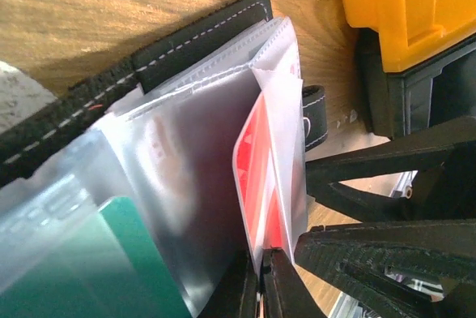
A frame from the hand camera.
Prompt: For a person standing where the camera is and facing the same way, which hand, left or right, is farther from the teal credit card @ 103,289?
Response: right

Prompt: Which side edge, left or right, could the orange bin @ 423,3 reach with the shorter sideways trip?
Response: right

